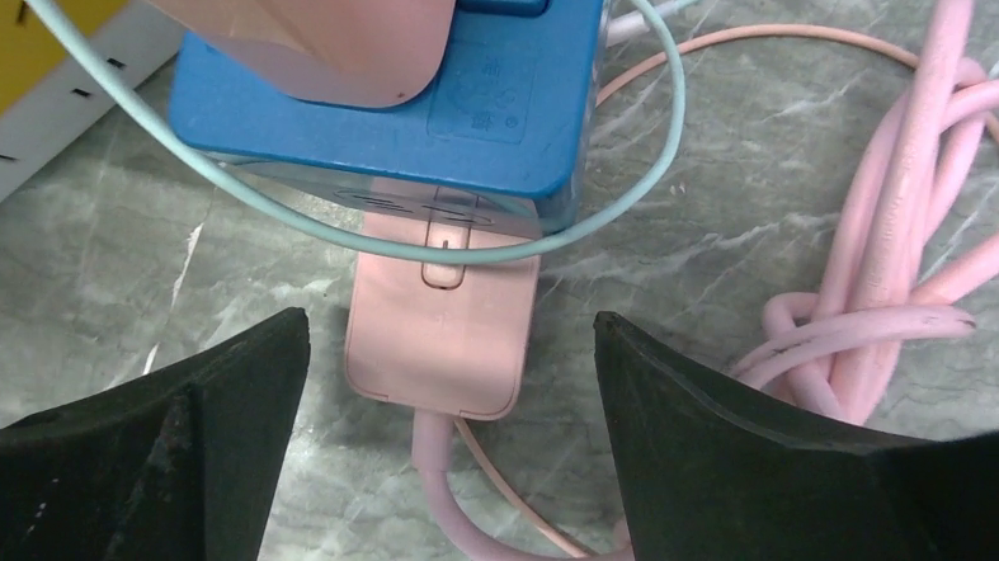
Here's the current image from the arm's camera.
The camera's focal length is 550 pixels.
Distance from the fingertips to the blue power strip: 85 mm.
